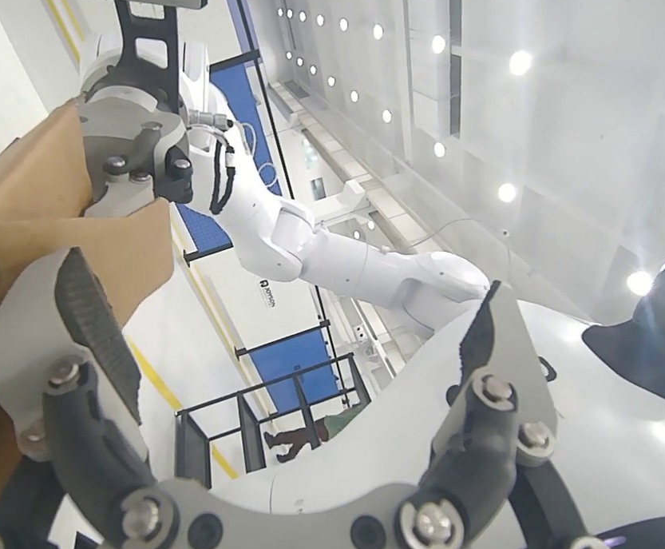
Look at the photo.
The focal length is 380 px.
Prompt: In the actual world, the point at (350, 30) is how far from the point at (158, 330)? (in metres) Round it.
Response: 5.5 m.

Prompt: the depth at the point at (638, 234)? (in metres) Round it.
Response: 3.5 m.

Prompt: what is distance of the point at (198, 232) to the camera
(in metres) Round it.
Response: 3.4 m.

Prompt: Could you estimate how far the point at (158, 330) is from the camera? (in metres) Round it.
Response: 2.3 m.

